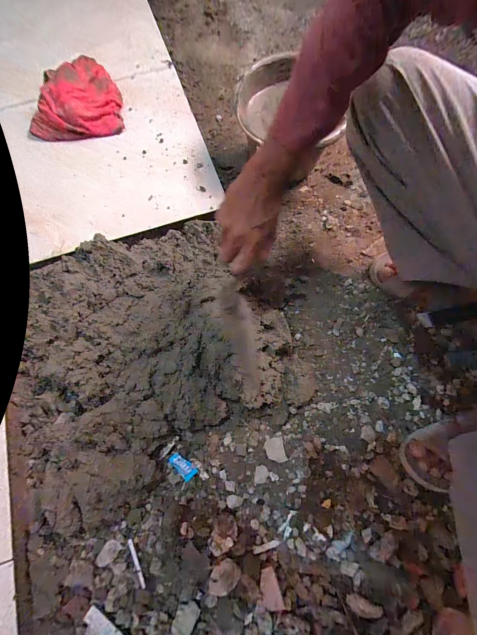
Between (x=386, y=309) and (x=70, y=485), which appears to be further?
(x=386, y=309)

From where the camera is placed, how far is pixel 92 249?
1.903 feet

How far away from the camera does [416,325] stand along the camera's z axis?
0.558m

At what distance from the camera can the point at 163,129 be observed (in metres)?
0.699

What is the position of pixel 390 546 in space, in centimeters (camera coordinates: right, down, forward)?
(24.0, 36.2, 43.8)

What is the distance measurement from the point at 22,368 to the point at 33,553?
305 millimetres

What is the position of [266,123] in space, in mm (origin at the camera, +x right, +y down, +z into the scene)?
(61, -416, 595)

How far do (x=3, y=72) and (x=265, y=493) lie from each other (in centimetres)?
128.0

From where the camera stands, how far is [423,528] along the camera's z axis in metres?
0.446

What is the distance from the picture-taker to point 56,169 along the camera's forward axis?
665 mm

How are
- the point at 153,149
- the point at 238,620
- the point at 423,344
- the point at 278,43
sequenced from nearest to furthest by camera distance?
the point at 238,620, the point at 423,344, the point at 153,149, the point at 278,43

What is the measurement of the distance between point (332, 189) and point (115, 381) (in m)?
0.661

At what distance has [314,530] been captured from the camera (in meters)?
0.446

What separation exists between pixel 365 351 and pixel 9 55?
1482 mm

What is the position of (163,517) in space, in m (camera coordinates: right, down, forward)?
(-0.121, 0.326, 0.452)

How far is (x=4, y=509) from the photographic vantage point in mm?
443

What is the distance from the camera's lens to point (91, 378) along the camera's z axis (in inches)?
19.20

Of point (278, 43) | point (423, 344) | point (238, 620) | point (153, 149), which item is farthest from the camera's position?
point (278, 43)

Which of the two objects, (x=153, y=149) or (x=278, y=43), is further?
(x=278, y=43)

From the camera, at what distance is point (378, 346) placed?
550 mm

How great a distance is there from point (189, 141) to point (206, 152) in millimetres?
50

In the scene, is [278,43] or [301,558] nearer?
[301,558]

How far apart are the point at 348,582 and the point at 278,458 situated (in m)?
0.200
